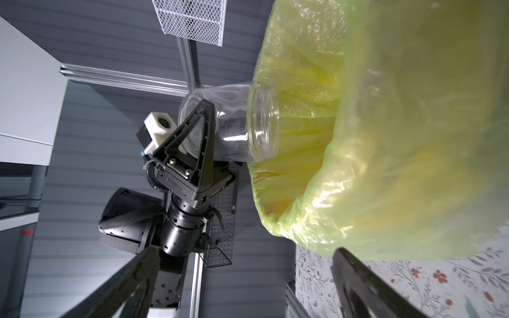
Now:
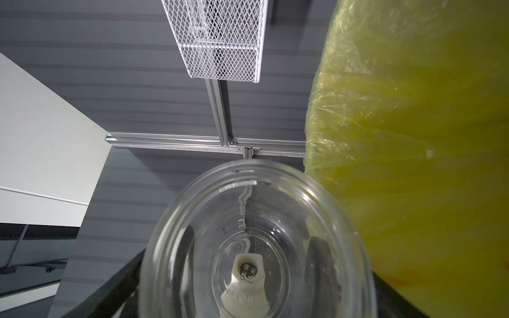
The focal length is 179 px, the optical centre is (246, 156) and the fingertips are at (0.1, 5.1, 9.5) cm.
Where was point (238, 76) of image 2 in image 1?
[205, 39]
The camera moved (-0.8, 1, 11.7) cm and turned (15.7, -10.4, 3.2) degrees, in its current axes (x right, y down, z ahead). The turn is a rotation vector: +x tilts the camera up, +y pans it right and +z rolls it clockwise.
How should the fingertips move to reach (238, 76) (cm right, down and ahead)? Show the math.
In image 1: (205, 39)
Lens distortion: small, but non-square pixels can throw off triangulation
Depth by eye ≈ 26.2 cm
Right of the camera ≈ -1.2 cm
Down from the camera ≈ -10.9 cm
Offset = (right, down, depth) − fingertips = (-1.2, -10.9, 26.2) − (0.1, 5.1, 9.5) = (-1.3, -16.0, 16.7) cm
Between the fingers? no
